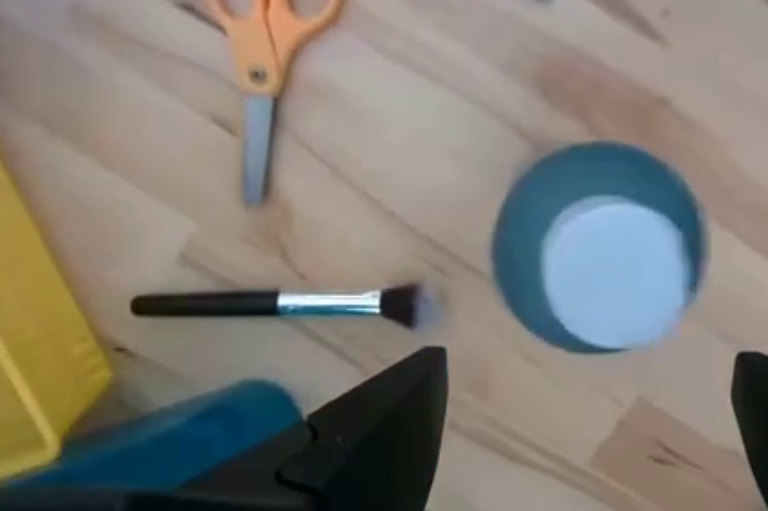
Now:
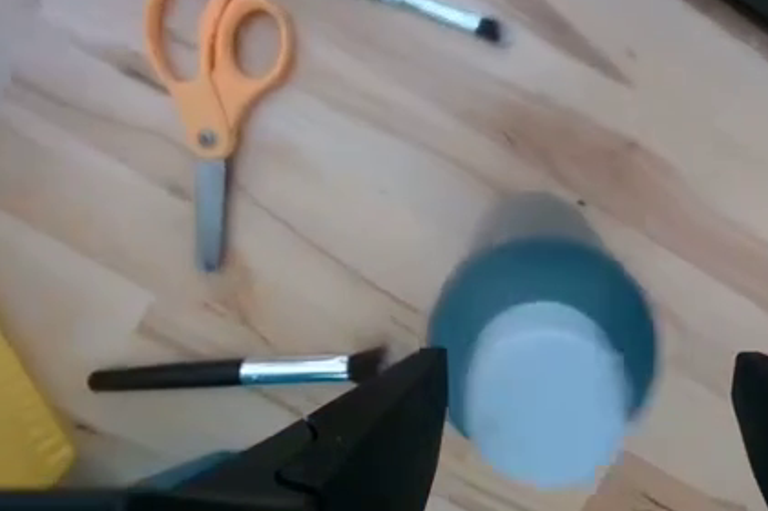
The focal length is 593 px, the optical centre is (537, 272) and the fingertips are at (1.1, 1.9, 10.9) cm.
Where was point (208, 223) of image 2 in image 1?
[254, 159]
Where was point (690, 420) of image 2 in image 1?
[699, 366]
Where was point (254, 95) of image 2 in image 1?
[304, 35]
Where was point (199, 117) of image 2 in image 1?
[251, 54]
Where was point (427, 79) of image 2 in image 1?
[472, 29]
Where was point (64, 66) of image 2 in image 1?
out of view
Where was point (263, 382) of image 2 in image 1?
[298, 313]
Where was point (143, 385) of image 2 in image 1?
[182, 312]
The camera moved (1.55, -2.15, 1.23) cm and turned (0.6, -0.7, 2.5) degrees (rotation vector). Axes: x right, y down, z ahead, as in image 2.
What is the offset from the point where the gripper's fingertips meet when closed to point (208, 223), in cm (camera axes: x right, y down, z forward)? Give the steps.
Same point in image 1: (254, 159)
Lens distortion: small
Without the rotation = (254, 159) rotated by (-0.6, 0.7, -2.5) degrees = (259, 178)
Disparity in x = 259 - 208 = 51 px
Pixels from centre = 259 - 537 = -278 px
Depth = (focal length · move right - pixels from centre · move ahead) / disparity = (593 · 1.55 - (-278) · 1.23) / 51 = (919.15 - (-341.94)) / 51 = 1261.09 / 51 = 24.7 cm
Right of the camera = (x - centre x) · depth / focal length = (208 - 537) · 24.7 / 593 = -13.7 cm
Down from the camera = (y - centre y) · depth / focal length = (223 - 272) · 24.7 / 593 = -2.0 cm
Offset = (right, down, depth) - fingertips = (-13.7, -2.0, 24.7) - (1.1, 1.9, 10.9) = (-14.8, -3.9, 13.8) cm
Between the fingers? no
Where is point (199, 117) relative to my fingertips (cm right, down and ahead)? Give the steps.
Same point in image 1: (251, 54)
Lens distortion: small
Without the rotation = (251, 54) rotated by (-0.6, 0.7, -2.5) degrees = (252, 75)
Disparity in x = 252 - 199 = 53 px
Pixels from centre = 252 - 537 = -285 px
Depth = (focal length · move right - pixels from centre · move ahead) / disparity = (593 · 1.55 - (-285) · 1.23) / 53 = (919.15 - (-350.55)) / 53 = 1269.7 / 53 = 24.0 cm
Right of the camera = (x - centre x) · depth / focal length = (199 - 537) · 24.0 / 593 = -13.7 cm
Down from the camera = (y - centre y) · depth / focal length = (117 - 272) · 24.0 / 593 = -6.3 cm
Offset = (right, down, depth) - fingertips = (-13.7, -6.3, 24.0) - (1.1, 1.9, 10.9) = (-14.8, -8.2, 13.1) cm
Between the fingers? no
